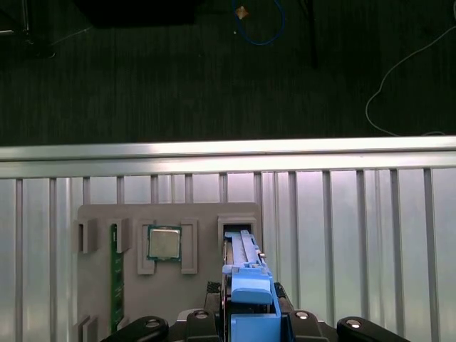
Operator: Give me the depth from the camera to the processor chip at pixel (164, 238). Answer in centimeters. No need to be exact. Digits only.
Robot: 30
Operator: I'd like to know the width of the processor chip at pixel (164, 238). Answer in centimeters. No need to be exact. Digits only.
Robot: 3
